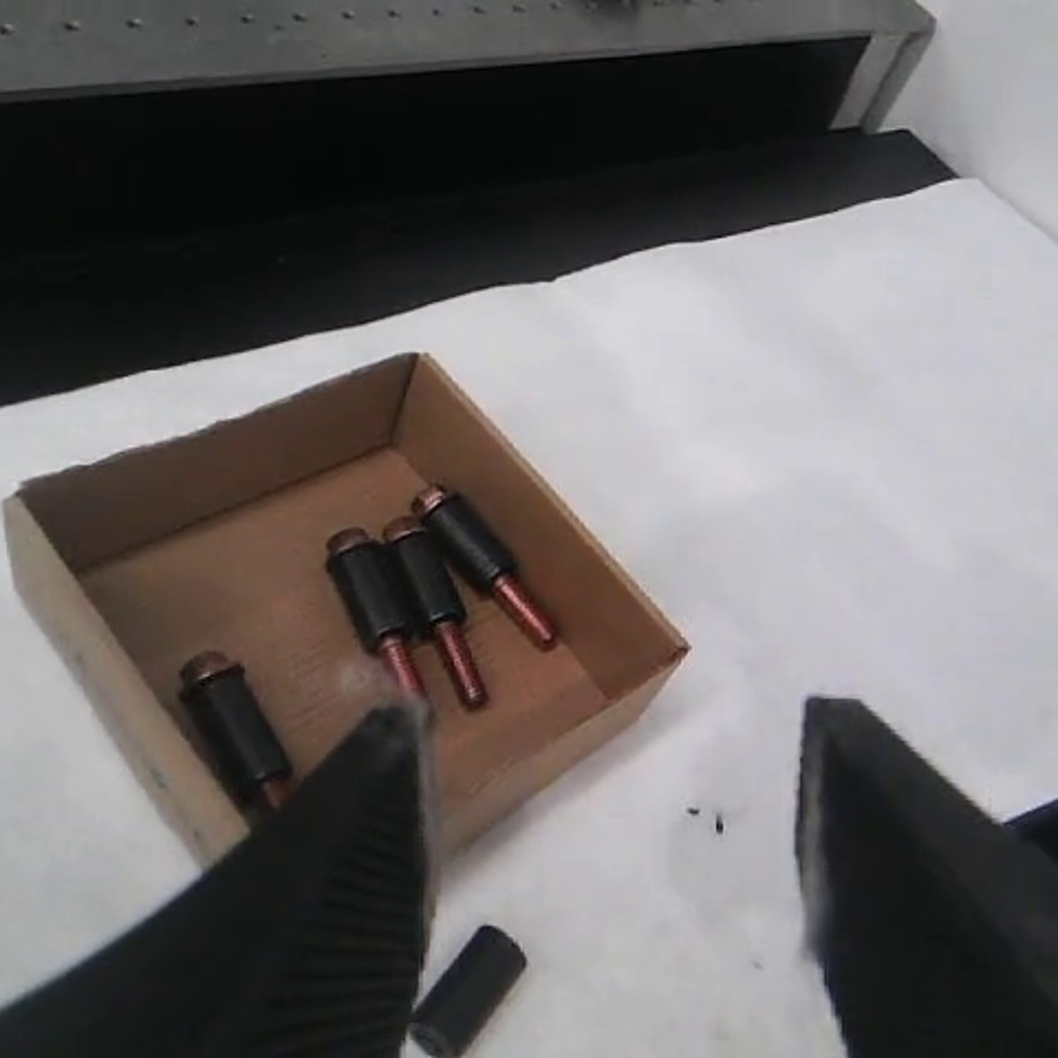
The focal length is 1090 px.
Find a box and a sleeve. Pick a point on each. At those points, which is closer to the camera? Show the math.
Box: at (563, 554), depth ≈ 37.4 cm
Sleeve: at (468, 995), depth ≈ 29.8 cm
Comparison: 29.8 < 37.4
Closer to the camera: sleeve
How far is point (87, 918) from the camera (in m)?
0.293
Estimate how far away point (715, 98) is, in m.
0.625
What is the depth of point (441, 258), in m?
0.509
